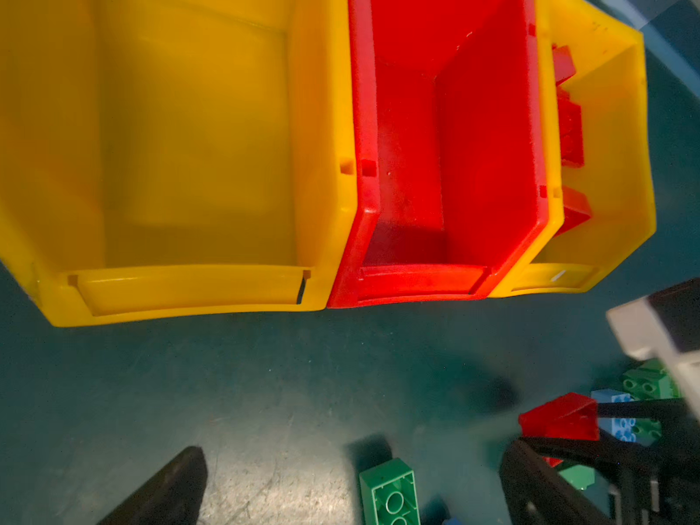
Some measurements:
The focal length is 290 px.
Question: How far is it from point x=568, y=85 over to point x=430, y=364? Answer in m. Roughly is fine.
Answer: 0.24m

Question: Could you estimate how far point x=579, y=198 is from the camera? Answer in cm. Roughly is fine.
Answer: 23cm

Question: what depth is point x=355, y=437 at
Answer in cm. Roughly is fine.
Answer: 20cm

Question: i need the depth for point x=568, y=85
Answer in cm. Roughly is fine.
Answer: 25cm

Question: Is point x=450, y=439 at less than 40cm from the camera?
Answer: yes

